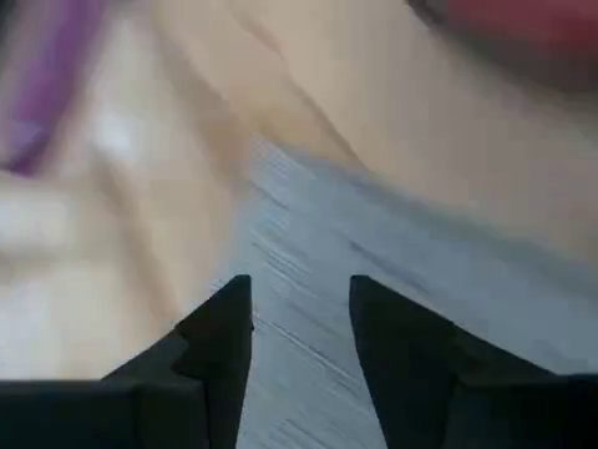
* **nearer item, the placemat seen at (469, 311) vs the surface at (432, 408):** The surface at (432, 408)
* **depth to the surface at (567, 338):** 13 cm
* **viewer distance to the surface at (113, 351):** 27 cm
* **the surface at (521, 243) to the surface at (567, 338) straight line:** 3 cm
